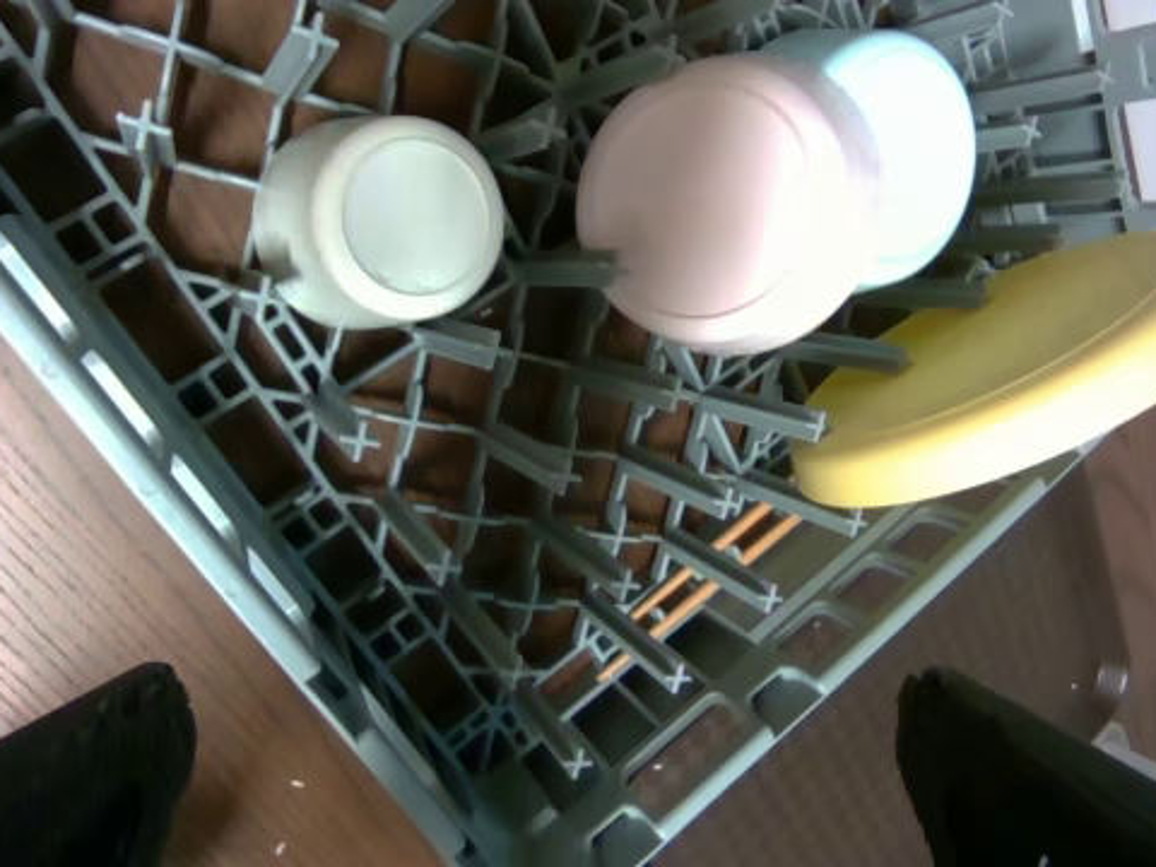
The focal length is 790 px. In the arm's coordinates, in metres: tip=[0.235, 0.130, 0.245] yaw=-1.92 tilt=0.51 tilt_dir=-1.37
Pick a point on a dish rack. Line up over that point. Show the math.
Dish rack: at (444, 485)
Spot straight below the gripper: (270, 409)
Error right in the image ≈ 0.075 m
Error up in the image ≈ -0.041 m
Image right, in the arm's axes = (cos(yaw), sin(yaw)) = (cos(-1.92), sin(-1.92)) = (-0.342, -0.940)
Image up, in the arm's axes = (-sin(yaw), cos(yaw)) = (0.940, -0.342)
Move = error right × image right + error up × image up = 0.075 × (-0.342, -0.940) + (-0.041) × (0.940, -0.342) = (-0.064, -0.056) m
Target = tip + move = (0.235, 0.130) + (-0.064, -0.056) = (0.171, 0.074) m
Distance to move = √((-0.064)² + (-0.056)²) = 0.085 m
Lined up before the move (within 0.02 m)? 0.085 ≥ 0.02, so no
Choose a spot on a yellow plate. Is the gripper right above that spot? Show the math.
Yellow plate: at (1113, 316)
Spot straight below the gripper: (270, 409)
Error right in the image ≈ 0.264 m
Error up in the image ≈ 0.042 m
Image right, in the arm's axes = (cos(yaw), sin(yaw)) = (cos(-1.92), sin(-1.92)) = (-0.342, -0.940)
Image up, in the arm's axes = (-sin(yaw), cos(yaw)) = (0.940, -0.342)
Move = error right × image right + error up × image up = 0.264 × (-0.342, -0.940) + 0.042 × (0.940, -0.342) = (-0.051, -0.263) m
Target = tip + move = (0.235, 0.130) + (-0.051, -0.263) = (0.184, -0.133) m
Distance to move = √((-0.051)² + (-0.263)²) = 0.268 m
Lined up (within 0.02 m)? 0.268 ≥ 0.02, so no
